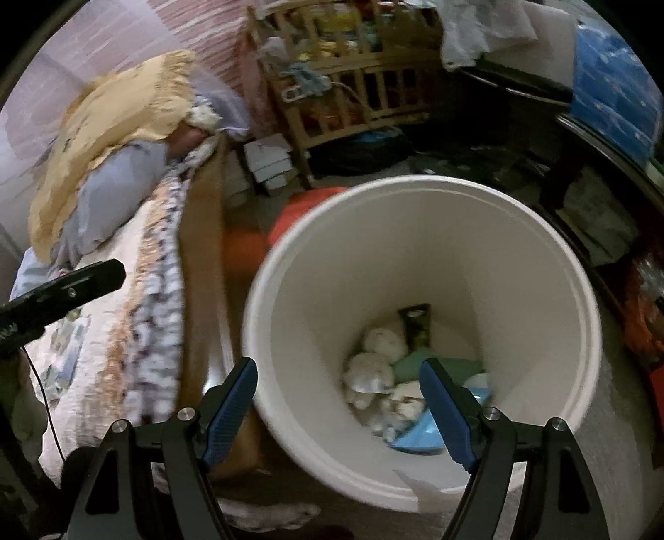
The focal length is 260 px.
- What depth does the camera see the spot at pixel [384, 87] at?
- Close to 76 cm.
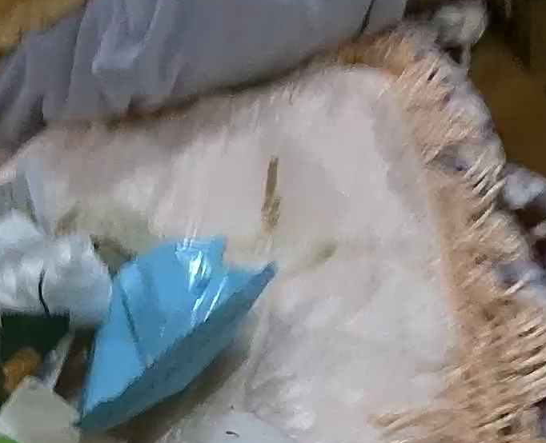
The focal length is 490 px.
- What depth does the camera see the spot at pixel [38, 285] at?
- Close to 21 cm.
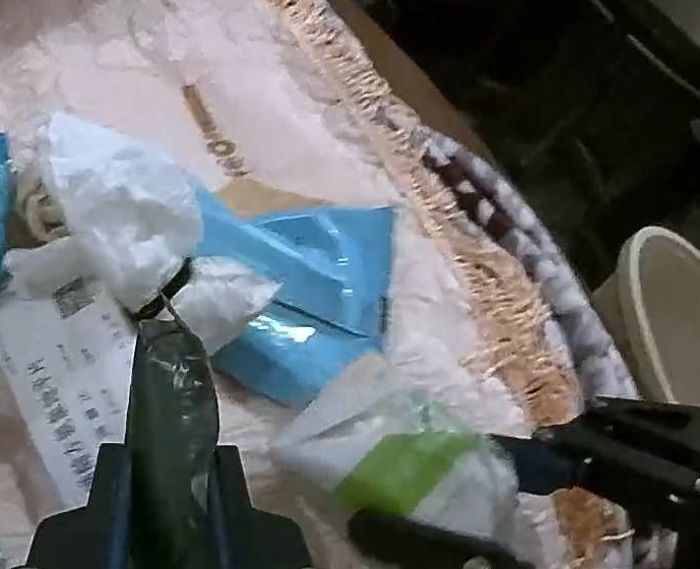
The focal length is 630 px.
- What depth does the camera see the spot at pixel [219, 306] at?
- Close to 20 cm.
